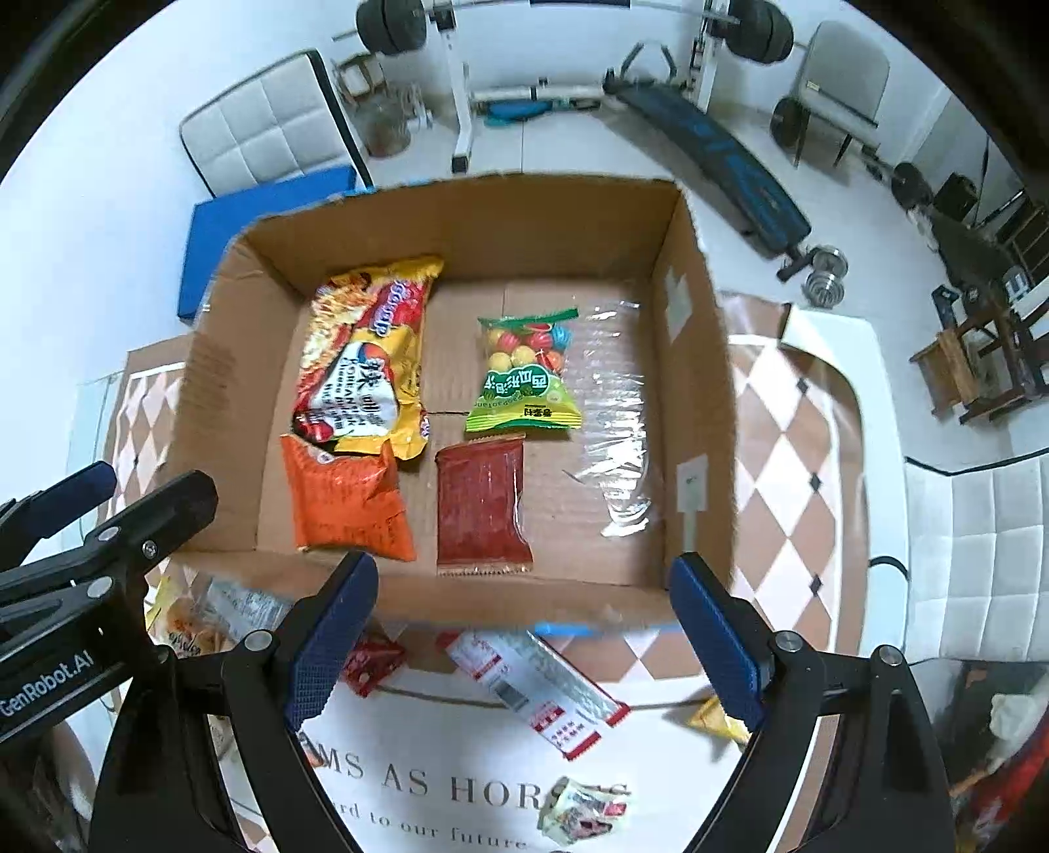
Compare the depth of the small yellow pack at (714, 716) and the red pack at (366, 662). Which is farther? The red pack, it's more distant.
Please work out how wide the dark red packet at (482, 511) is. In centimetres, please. Approximately 5.5 centimetres.
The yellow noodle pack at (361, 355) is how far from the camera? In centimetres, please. Looks like 25.6 centimetres.
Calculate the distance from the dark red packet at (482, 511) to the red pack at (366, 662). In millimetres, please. Roughly 146 millimetres in a straight line.
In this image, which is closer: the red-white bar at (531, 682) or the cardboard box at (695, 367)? Closer: the cardboard box
